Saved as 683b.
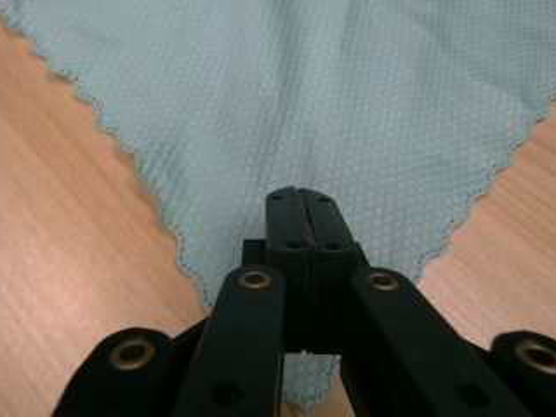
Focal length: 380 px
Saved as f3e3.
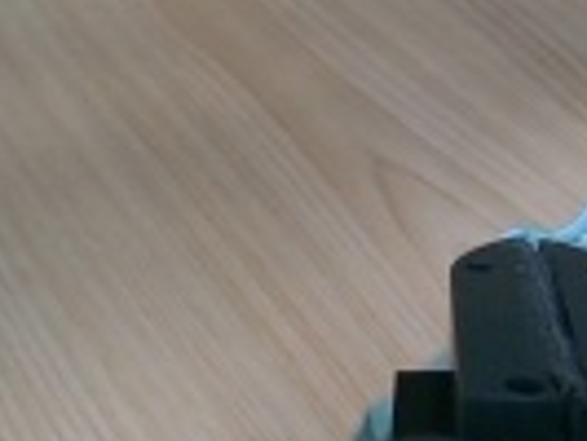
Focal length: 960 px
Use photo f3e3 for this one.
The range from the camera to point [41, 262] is 21 cm.
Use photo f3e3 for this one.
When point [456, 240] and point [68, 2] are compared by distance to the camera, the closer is point [456, 240].
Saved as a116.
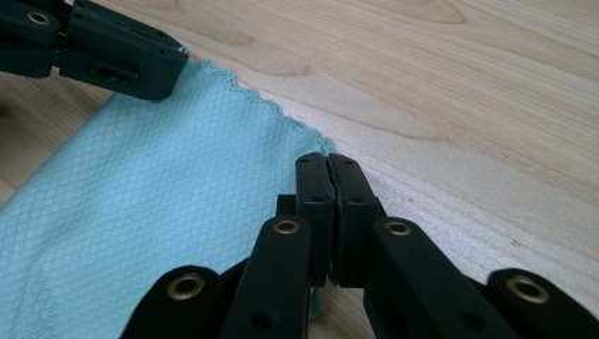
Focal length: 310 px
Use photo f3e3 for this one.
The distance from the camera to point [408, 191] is 21 cm.
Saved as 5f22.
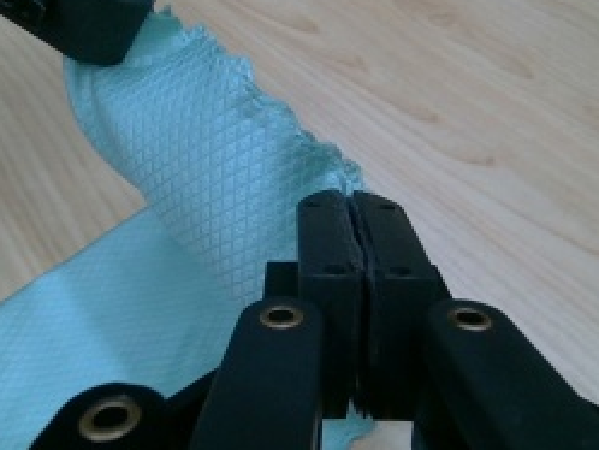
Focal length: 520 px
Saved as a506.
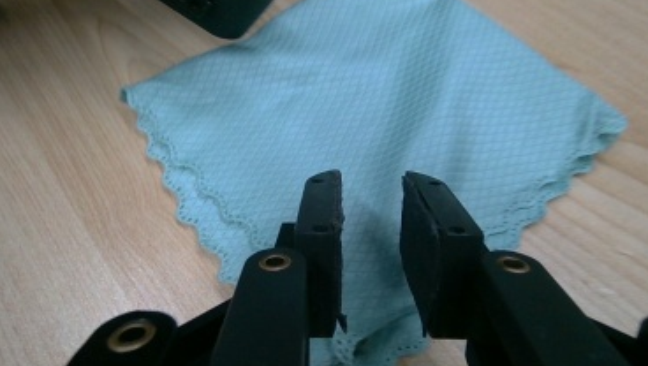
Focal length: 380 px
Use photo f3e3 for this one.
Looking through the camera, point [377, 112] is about 23 cm away.
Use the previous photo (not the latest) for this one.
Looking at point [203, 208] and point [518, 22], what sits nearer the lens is point [203, 208].
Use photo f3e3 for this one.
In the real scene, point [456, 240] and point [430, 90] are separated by 5 cm, point to point.
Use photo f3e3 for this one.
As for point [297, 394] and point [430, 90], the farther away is point [430, 90].
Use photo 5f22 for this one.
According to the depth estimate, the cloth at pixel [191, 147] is 11 cm from the camera.
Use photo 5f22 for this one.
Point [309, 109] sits 25 cm from the camera.
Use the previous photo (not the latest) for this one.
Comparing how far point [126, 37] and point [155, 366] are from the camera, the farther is point [155, 366].
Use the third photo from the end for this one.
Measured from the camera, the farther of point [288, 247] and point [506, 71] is point [506, 71].
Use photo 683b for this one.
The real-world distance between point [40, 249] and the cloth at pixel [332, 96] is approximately 11 cm.
